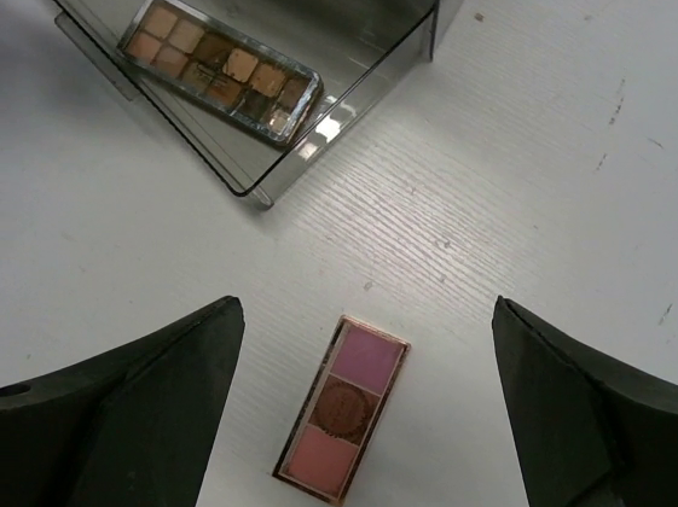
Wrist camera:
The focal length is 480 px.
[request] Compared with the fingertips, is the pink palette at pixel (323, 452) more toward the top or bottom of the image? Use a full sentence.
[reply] The pink palette at pixel (323, 452) is closer to the bottom edge than the fingertips.
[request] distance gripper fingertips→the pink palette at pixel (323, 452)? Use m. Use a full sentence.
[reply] From the end effector fingertips to the pink palette at pixel (323, 452) it is 0.171 m.
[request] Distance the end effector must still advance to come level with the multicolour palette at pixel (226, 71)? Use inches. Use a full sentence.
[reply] Along the tool axis, the multicolour palette at pixel (226, 71) sits beyond the tool tip by 8.1 in.
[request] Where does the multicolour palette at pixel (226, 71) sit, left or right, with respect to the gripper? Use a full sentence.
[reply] Compared with the jaws, the multicolour palette at pixel (226, 71) is off to the left.
